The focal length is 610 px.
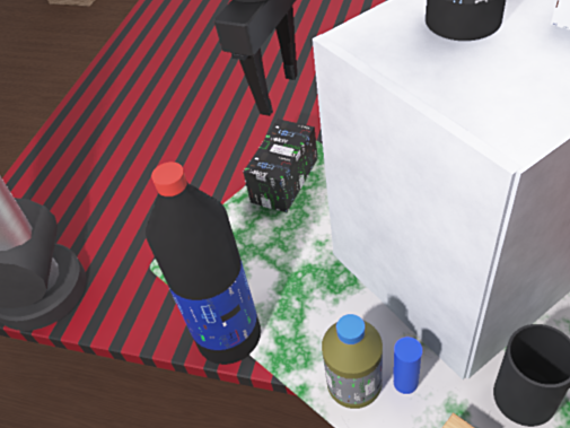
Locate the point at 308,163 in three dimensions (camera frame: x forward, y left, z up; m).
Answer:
(0.976, -0.039, 0.082)

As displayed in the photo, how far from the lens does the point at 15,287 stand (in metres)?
0.800

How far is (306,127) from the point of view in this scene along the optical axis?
0.959 metres

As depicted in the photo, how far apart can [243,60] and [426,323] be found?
0.384 m

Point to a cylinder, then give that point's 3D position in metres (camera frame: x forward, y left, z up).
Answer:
(406, 365), at (0.676, -0.137, -0.170)

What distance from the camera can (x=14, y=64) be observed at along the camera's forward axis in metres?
2.404

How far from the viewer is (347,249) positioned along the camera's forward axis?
827 millimetres

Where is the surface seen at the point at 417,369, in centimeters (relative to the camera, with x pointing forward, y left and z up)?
(69.1, -15.2, -17.9)

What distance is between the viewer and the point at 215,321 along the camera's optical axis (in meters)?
0.708

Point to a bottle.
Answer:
(202, 267)

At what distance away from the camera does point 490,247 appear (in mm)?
538

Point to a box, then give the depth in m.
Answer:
(281, 165), 0.910 m

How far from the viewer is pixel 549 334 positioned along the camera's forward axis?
2.170 feet

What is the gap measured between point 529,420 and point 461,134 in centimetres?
37.6

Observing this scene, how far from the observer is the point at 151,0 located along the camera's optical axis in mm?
1412
